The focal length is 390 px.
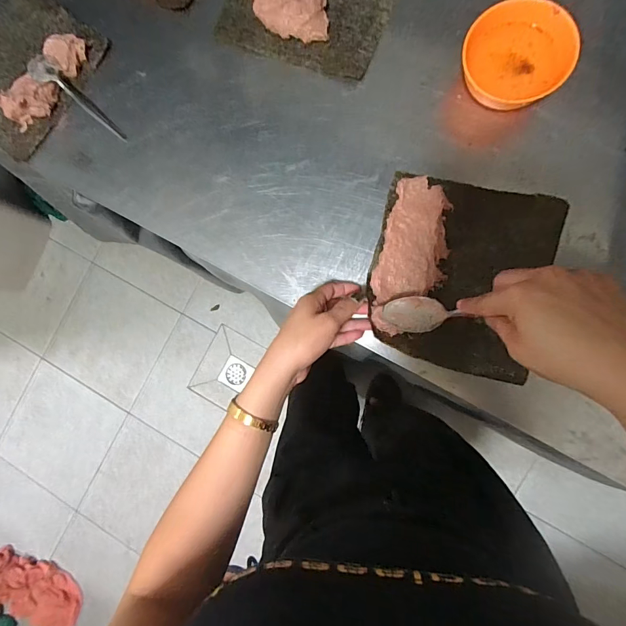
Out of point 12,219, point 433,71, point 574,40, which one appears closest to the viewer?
point 574,40

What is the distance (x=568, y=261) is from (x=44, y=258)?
5.218 feet

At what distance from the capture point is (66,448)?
135.2 cm

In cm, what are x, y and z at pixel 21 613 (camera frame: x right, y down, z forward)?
(-105.6, 108.9, 129.0)

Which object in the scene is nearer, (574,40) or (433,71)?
(574,40)

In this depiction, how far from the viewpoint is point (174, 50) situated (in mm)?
502

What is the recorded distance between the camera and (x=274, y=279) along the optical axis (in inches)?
18.34

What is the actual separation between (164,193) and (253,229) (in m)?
0.130

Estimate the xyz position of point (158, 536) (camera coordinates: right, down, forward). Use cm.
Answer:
(-12.9, 18.6, 30.6)

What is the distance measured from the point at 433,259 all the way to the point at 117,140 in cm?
42.6

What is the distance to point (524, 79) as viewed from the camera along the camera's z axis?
0.447 meters

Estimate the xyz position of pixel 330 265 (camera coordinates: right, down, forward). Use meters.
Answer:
(0.018, -0.055, 0.463)

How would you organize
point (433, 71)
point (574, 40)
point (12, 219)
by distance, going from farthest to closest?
point (12, 219) → point (433, 71) → point (574, 40)

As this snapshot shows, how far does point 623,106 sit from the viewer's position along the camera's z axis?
0.451 metres

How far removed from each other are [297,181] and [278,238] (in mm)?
73

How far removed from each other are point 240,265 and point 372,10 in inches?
13.38

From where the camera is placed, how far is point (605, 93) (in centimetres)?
45.4

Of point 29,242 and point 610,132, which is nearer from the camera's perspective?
point 610,132

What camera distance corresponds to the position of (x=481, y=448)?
3.918 feet

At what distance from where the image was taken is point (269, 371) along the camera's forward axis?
0.351 metres

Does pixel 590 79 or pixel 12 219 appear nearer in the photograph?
pixel 590 79

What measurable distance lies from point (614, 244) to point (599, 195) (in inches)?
2.17

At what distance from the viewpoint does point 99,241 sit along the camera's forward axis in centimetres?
134.7
